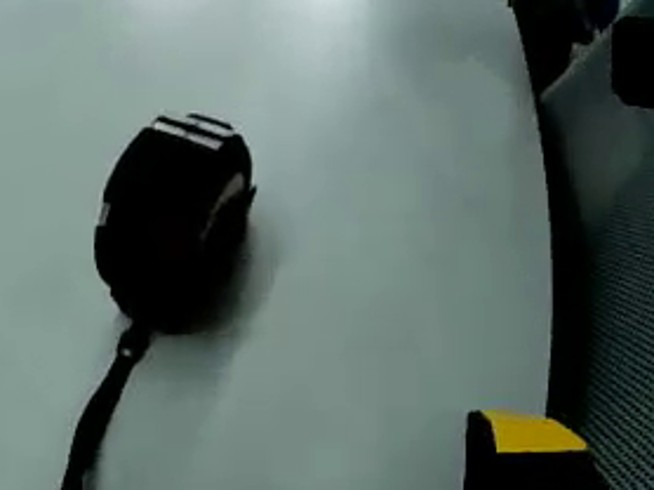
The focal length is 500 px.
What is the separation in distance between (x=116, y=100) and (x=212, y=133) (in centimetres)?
16.7

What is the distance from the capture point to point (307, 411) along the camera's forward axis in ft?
0.708

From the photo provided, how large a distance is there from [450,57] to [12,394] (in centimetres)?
42.3

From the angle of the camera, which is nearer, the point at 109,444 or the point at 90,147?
the point at 109,444

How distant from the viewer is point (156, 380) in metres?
0.210

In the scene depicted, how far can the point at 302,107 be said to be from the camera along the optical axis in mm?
345

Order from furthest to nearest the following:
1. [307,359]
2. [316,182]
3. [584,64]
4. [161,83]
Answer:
[584,64], [161,83], [316,182], [307,359]

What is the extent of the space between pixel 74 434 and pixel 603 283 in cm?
31.6

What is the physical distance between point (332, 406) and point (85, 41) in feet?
1.155

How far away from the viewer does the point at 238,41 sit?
0.389 m

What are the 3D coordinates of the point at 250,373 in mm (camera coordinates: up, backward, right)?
(-59, -222, -33)

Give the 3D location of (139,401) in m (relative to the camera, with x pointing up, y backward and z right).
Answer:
(-0.071, -0.202, -0.079)

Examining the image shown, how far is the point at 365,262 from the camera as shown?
272mm

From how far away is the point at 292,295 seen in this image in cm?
25.0

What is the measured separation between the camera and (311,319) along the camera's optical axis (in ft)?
0.802

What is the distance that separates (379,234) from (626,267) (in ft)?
0.560

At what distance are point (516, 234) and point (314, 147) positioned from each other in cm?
14.4

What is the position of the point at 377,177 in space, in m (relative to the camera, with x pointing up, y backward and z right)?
(0.041, -0.312, 0.032)

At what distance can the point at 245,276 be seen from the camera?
0.252 meters

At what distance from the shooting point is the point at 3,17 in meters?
0.377

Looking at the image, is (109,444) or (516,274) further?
(516,274)

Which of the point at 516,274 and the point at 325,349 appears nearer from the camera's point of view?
the point at 325,349

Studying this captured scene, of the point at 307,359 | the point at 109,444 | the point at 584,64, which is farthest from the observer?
the point at 584,64
